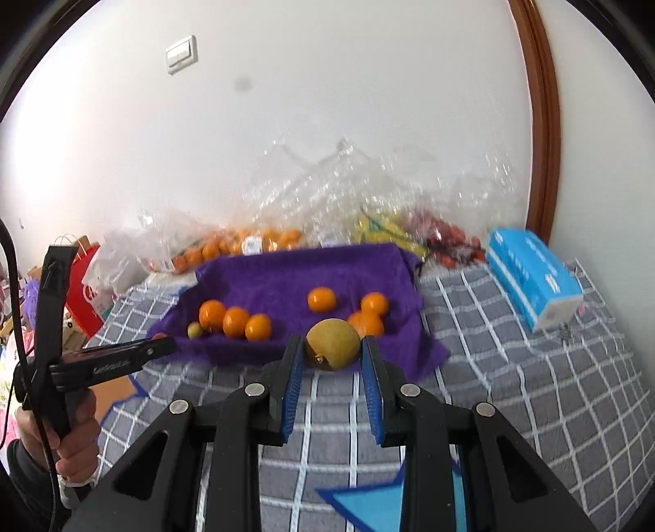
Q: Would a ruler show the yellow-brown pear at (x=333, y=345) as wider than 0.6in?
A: Yes.
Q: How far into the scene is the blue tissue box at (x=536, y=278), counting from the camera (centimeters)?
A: 22.9cm.
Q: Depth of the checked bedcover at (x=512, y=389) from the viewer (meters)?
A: 0.176m.
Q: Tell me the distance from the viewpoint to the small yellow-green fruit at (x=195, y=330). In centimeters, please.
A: 30.3cm.
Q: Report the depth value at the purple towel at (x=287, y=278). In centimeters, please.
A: 40.7cm.
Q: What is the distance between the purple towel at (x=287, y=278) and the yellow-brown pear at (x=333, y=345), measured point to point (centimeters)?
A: 30.7cm.
